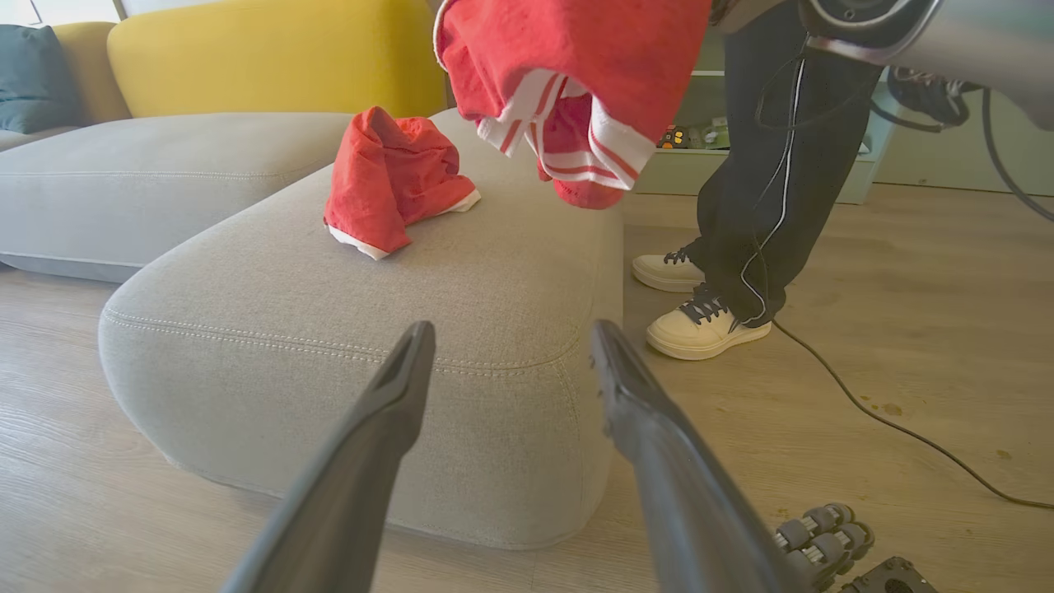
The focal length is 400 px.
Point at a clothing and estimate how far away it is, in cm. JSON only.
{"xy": [774, 186], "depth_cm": 61.4}
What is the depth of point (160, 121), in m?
1.07
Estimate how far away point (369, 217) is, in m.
0.39
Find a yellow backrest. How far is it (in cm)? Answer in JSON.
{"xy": [232, 54], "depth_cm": 114.2}
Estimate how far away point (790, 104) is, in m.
0.54
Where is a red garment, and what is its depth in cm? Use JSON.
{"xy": [400, 186], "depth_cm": 43.8}
